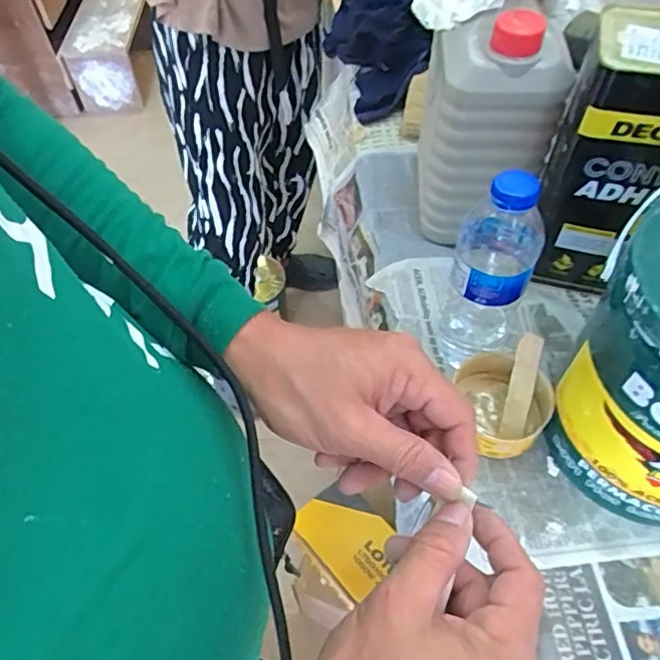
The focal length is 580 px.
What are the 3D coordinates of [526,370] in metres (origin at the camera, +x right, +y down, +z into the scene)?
(0.170, 0.035, 0.515)

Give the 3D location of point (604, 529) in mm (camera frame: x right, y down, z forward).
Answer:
(216, 158, 473)

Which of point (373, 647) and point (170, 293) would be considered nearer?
point (373, 647)

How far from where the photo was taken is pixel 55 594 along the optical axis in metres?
0.193

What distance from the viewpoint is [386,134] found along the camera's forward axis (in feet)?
2.482

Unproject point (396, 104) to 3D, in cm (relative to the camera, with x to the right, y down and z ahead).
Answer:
(8.7, -29.9, 77.9)

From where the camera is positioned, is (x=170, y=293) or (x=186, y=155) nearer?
(x=170, y=293)

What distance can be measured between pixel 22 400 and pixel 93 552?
0.062 meters

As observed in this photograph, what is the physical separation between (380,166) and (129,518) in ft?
1.882

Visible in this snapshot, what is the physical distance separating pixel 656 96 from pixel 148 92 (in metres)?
1.984

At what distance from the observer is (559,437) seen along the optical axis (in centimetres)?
49.1

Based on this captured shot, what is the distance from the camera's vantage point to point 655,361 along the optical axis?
0.350m

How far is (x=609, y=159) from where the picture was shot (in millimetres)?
476

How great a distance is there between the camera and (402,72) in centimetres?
77.3

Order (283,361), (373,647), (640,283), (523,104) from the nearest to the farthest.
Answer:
(373,647), (283,361), (640,283), (523,104)

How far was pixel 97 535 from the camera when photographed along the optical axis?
0.209 metres

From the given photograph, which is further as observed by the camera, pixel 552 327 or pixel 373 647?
pixel 552 327

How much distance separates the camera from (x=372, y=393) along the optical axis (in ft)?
0.995

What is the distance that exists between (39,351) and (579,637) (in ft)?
1.395

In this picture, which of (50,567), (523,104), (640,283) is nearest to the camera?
(50,567)

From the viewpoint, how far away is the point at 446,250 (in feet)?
2.074

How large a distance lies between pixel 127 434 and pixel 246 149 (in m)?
0.869

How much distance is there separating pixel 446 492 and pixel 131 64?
2.062m
